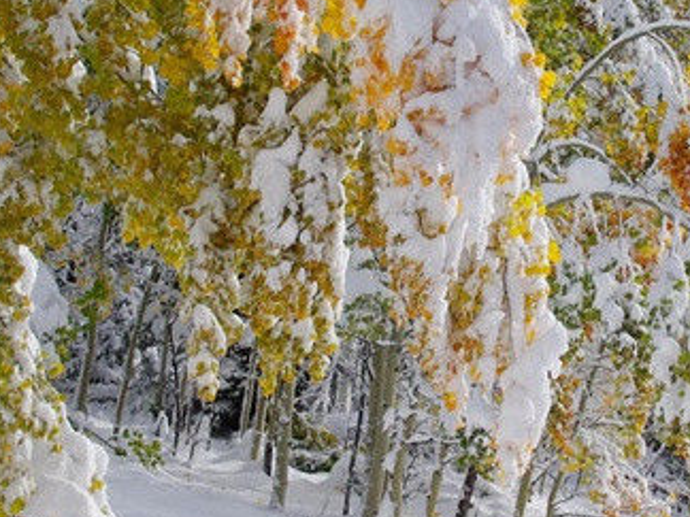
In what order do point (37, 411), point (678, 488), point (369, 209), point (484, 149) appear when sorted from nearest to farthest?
point (484, 149), point (369, 209), point (37, 411), point (678, 488)

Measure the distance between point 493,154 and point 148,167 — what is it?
170 centimetres

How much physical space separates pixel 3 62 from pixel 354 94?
1192mm

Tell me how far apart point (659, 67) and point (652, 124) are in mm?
396

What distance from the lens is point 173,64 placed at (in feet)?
12.2

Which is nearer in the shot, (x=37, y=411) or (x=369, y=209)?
(x=369, y=209)

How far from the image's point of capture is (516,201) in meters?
3.00

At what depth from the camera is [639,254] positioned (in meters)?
7.56

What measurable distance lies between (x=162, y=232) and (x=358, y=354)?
12.2m

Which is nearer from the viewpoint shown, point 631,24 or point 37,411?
point 37,411

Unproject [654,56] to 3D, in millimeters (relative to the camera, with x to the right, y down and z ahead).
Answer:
(1818, -1182, 6150)

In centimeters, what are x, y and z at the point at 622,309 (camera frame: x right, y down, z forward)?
(188, 35, 727)

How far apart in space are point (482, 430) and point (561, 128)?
3067mm

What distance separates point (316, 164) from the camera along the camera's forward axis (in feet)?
11.5

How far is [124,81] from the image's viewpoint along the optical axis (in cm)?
396

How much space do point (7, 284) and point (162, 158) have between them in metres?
0.63

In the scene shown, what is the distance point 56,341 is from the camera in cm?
1079

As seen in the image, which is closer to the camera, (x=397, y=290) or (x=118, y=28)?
(x=397, y=290)

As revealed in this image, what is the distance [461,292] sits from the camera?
2.98 meters

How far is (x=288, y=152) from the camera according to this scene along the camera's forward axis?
3.53 m

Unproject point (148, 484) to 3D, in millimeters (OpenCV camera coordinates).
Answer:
(-1716, 1987, 10592)

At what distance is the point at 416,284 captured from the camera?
8.81 ft

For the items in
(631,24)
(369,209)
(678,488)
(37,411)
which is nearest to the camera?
(369,209)
